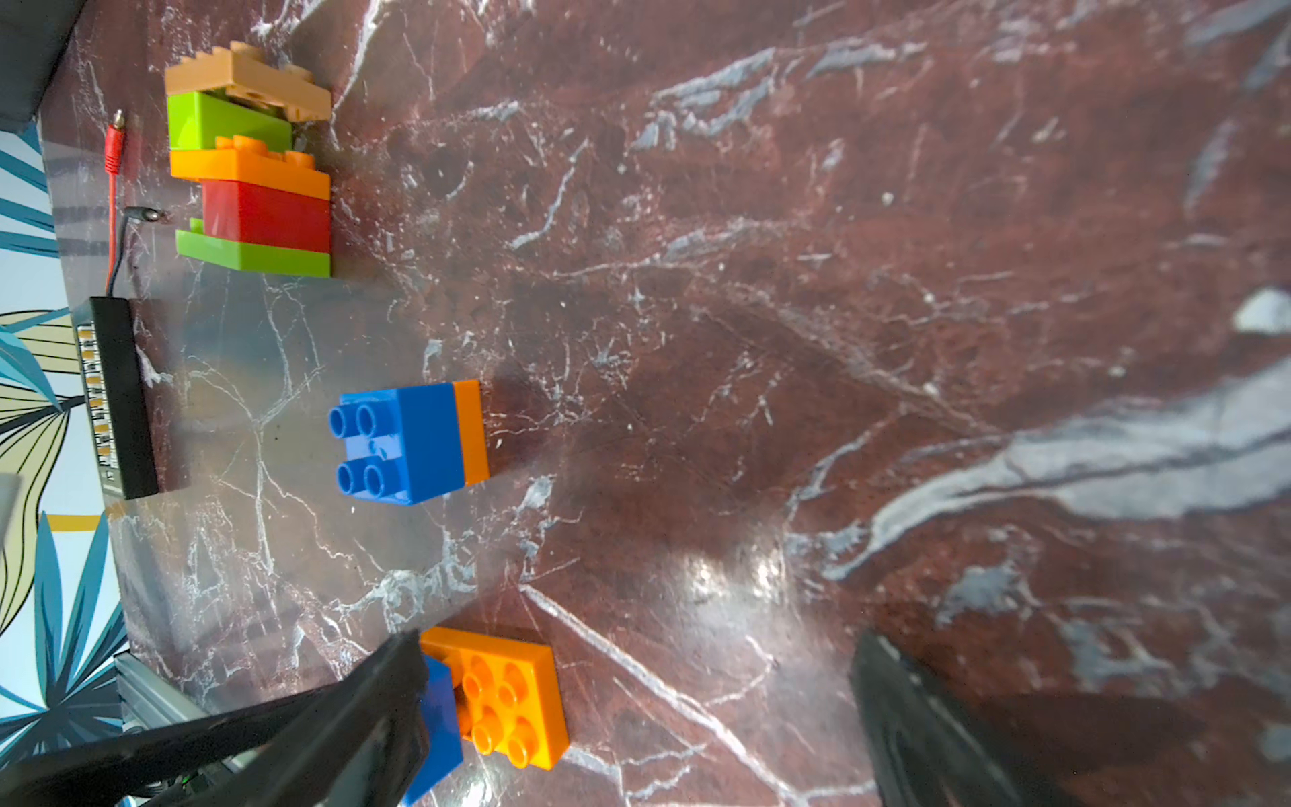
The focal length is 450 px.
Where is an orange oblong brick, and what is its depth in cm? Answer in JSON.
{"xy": [504, 670], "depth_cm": 14.7}
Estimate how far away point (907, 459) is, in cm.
9.0
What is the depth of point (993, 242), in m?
0.08
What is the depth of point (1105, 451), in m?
0.07
